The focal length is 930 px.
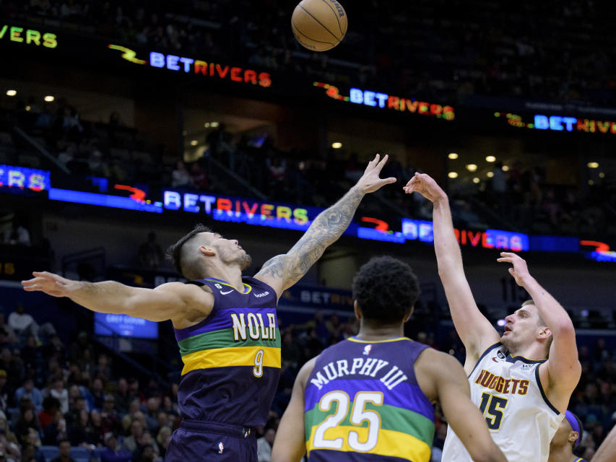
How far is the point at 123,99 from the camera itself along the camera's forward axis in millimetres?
26263

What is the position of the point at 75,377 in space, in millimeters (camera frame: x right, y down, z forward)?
(-3748, 2369, 15074)

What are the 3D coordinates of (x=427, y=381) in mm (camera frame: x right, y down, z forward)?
(485, 612, 3788)

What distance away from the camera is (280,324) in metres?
23.1

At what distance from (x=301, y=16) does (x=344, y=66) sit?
1837 cm

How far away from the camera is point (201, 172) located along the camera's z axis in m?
22.9

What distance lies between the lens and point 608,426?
2054 centimetres

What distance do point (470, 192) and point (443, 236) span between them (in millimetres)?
23556

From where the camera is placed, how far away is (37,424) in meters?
13.1

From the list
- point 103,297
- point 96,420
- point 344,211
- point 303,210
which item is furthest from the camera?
point 303,210

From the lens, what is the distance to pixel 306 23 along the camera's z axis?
10.3 metres

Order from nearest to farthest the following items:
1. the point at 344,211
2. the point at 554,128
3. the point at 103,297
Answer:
the point at 103,297
the point at 344,211
the point at 554,128

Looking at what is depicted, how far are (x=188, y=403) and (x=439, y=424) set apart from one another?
13025 mm

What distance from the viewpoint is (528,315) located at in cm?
578

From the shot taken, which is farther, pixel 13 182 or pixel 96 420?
pixel 13 182

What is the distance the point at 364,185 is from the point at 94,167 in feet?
50.2

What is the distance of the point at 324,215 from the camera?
6.56 metres

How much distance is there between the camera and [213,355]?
5.23 metres

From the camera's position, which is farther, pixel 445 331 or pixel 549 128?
pixel 549 128

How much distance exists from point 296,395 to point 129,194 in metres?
17.7

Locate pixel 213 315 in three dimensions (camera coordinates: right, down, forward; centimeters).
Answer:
(-53, 48, 528)

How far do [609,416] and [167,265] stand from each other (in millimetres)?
11150
